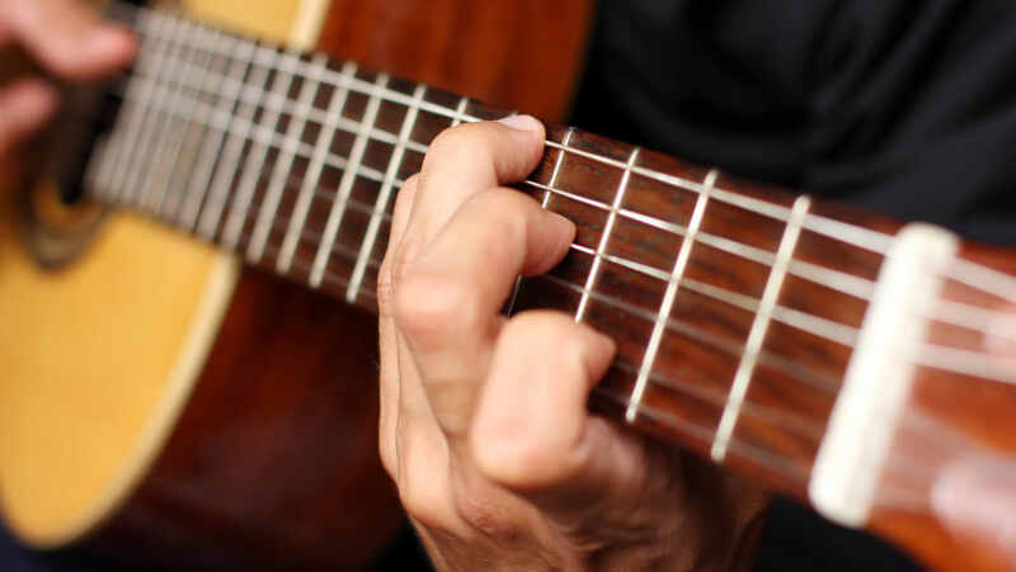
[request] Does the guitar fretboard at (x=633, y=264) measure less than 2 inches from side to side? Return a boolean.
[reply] False
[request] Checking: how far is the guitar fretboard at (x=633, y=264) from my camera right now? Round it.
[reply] About 18 inches
